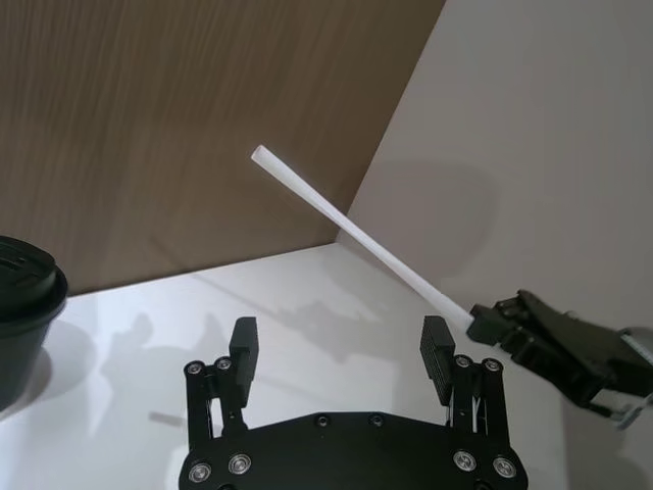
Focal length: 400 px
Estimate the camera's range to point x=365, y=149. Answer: In camera coordinates, point x=365, y=149 has a depth of 72.6 centimeters.
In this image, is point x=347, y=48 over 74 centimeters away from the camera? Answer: no
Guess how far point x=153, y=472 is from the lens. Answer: The camera is separated from point x=153, y=472 by 27.4 centimeters.
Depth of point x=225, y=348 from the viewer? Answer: The z-distance from the camera to point x=225, y=348 is 41.2 centimeters.
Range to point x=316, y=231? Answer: In this image, the depth of point x=316, y=231 is roughly 72.9 centimeters.
